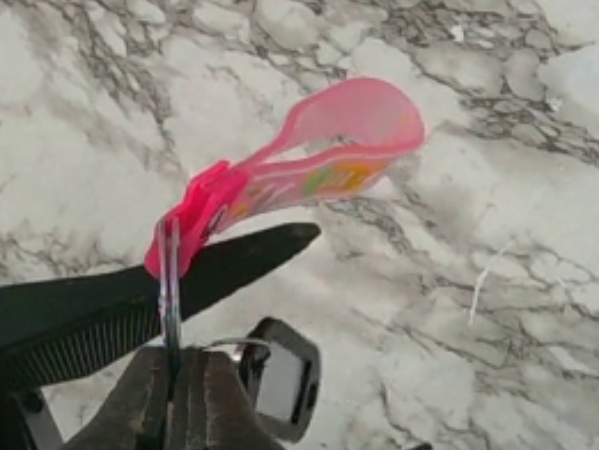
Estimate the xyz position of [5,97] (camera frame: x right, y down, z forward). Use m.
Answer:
(-0.158, -0.069, 0.477)

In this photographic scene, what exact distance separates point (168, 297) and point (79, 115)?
31.6 cm

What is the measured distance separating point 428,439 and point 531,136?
0.456ft

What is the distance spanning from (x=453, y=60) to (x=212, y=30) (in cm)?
12.1

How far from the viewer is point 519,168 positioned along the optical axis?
1.327 feet

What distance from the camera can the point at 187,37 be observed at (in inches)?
18.06

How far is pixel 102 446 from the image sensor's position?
0.323 ft

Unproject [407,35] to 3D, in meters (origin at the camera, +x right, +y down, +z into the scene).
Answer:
(0.050, -0.088, 0.431)

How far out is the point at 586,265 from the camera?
389 mm

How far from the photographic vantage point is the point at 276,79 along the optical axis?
1.448 feet

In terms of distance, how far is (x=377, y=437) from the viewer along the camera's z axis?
0.393 m

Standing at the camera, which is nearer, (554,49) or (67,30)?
(554,49)

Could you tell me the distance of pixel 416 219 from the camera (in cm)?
41.0

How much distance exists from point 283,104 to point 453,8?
9.0 centimetres

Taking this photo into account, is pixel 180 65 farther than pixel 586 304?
Yes

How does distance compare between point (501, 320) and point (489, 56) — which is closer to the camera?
point (501, 320)

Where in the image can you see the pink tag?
[322, 148]

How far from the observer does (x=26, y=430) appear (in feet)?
0.662
